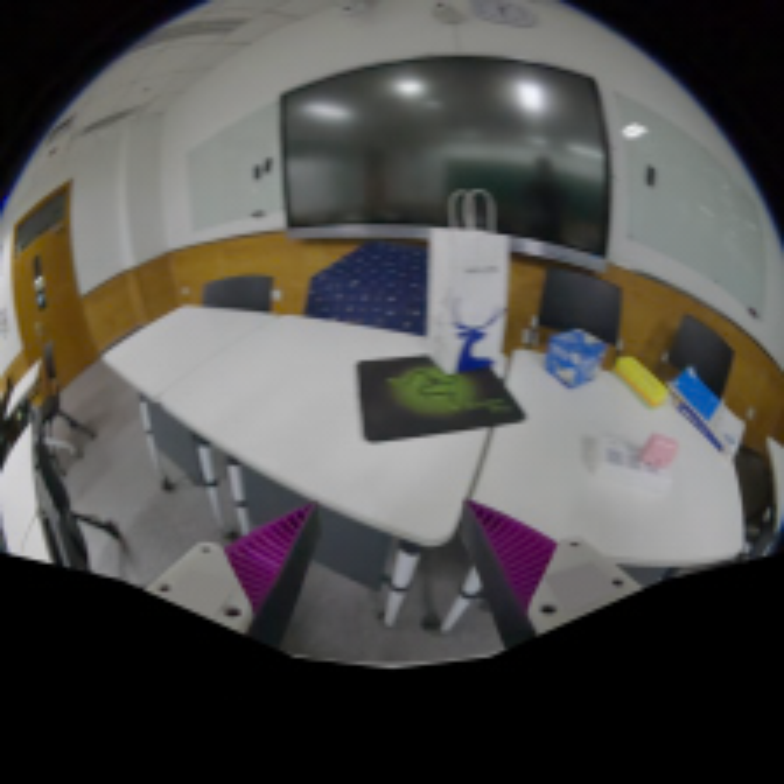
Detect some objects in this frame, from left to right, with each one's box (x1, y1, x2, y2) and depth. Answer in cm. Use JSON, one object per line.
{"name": "glass whiteboard", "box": [189, 105, 284, 231], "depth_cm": 163.5}
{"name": "black chair", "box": [203, 276, 273, 312], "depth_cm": 108.9}
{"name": "black mouse pad", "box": [357, 357, 525, 441], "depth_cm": 57.6}
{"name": "white paper bag", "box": [427, 228, 511, 374], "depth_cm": 52.7}
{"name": "black chair", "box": [532, 270, 623, 350], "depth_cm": 118.1}
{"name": "blue tissue box", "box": [546, 329, 606, 388], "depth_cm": 55.8}
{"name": "yellow pouch", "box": [612, 357, 668, 406], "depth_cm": 57.1}

